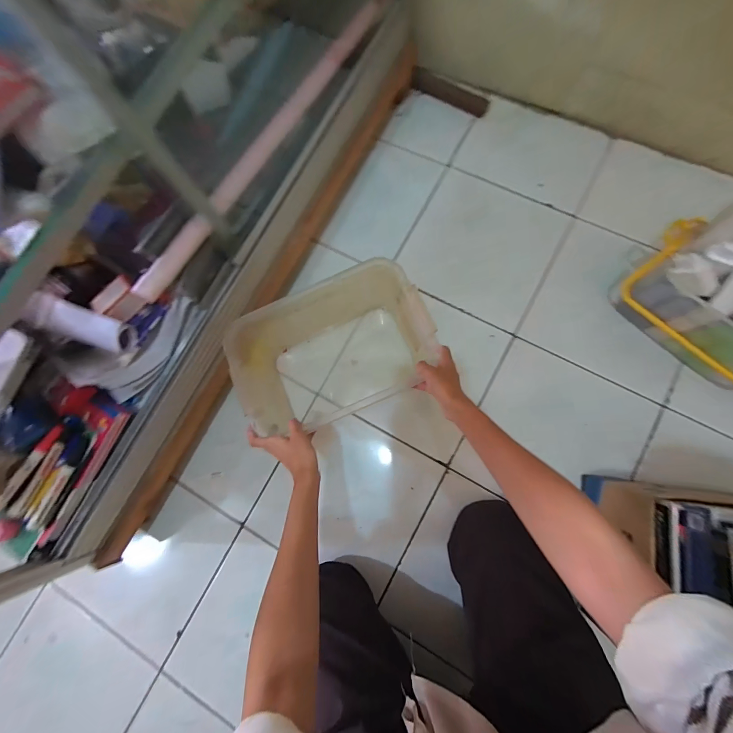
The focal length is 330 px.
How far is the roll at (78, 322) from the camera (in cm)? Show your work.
Opposite edges: (25, 304), (137, 342)
Real size ~ 18.4 cm
Apparent size = sqrt((137 - 25)**2 + (342 - 304)**2) = 118 px
Distance from the camera = focal length * real size / apparent size = 330 * 18.4 / 118 = 51.5 cm
